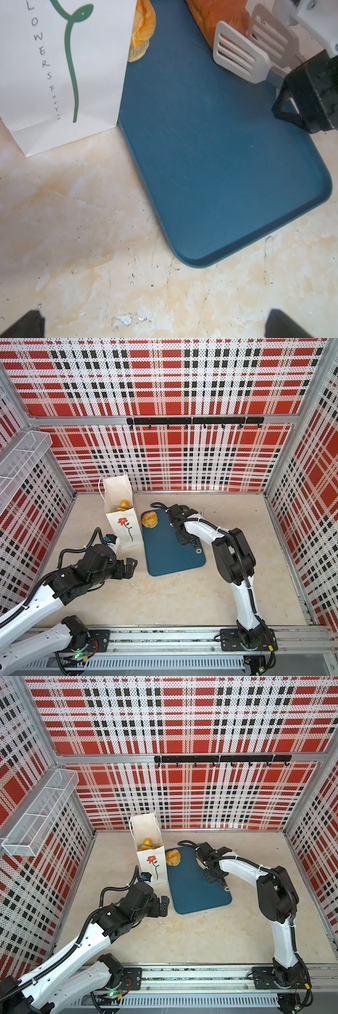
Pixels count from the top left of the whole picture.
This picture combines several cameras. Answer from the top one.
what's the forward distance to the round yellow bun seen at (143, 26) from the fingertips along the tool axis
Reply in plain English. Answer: For the fingertips to be even with the round yellow bun seen at (143, 26), the arm must advance 276 millimetres.
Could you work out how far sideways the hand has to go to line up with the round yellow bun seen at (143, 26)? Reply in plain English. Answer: The horizontal offset in the image from the tool tip to the round yellow bun seen at (143, 26) is 10 millimetres to the left.
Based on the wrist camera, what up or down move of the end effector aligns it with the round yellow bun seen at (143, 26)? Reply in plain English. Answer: Relative to where the jaws point in the wrist view, the round yellow bun seen at (143, 26) is 132 millimetres up.
